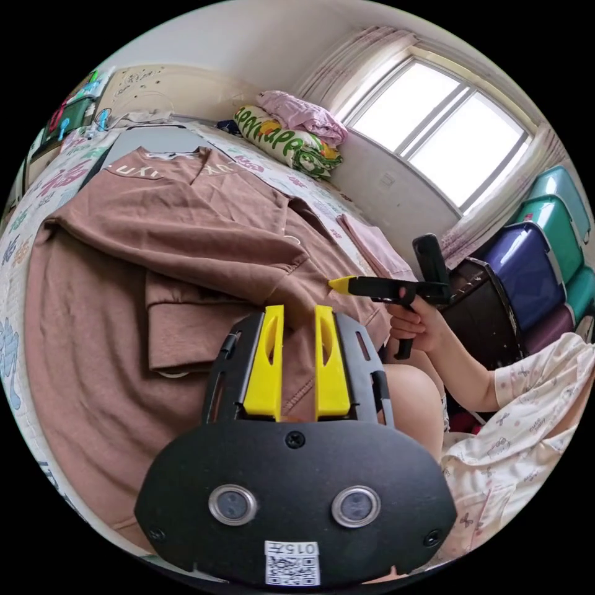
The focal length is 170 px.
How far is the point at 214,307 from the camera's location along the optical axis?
22.5cm

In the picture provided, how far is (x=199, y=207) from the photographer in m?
0.324

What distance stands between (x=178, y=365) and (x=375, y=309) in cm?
48.0

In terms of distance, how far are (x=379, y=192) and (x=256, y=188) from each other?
5.373 feet

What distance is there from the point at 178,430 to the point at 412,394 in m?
0.292

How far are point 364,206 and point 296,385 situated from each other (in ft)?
6.723

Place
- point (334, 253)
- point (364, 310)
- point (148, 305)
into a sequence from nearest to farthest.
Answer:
point (148, 305) < point (364, 310) < point (334, 253)

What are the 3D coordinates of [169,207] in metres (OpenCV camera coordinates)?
(-0.279, -0.206, 0.279)

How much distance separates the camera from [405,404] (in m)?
0.177

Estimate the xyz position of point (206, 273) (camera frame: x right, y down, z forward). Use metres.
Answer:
(-0.120, -0.038, 0.205)

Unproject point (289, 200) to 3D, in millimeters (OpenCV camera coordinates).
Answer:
(-37, -382, 584)

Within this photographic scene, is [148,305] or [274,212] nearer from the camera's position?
[148,305]

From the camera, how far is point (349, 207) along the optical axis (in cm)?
149.8

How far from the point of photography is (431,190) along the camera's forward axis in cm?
120.9

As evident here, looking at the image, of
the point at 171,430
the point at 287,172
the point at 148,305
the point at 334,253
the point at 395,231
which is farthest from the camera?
the point at 395,231

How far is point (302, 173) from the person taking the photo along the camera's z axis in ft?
4.792

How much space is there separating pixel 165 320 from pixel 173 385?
0.256 feet

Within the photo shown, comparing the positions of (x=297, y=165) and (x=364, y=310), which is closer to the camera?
(x=364, y=310)

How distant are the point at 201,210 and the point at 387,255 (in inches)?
36.88

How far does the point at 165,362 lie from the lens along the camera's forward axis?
0.151m

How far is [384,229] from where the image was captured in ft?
5.495

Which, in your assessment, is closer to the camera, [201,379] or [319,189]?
[201,379]

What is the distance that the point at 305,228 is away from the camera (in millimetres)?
550
